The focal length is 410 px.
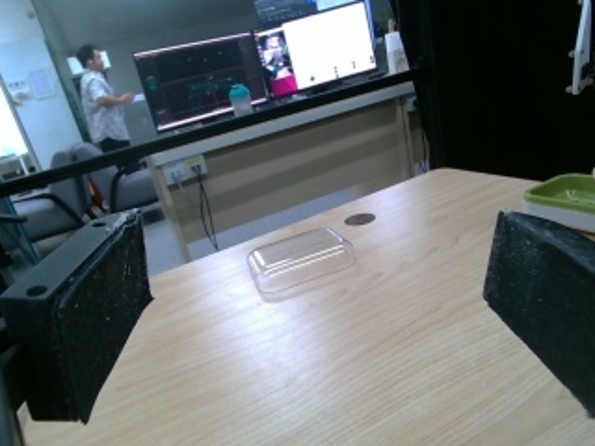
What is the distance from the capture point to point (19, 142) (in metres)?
3.475

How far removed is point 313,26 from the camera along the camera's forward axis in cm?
159.2

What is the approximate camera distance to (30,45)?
3393 mm

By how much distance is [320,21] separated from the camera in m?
1.589

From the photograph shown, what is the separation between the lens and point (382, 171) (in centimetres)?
167.1

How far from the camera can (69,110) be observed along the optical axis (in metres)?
3.539

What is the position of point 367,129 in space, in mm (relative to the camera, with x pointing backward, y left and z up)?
(-1596, -270, 368)

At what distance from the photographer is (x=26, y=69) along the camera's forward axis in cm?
337.4

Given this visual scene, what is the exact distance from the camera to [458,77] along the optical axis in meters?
1.190

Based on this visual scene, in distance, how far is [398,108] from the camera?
1.603 meters
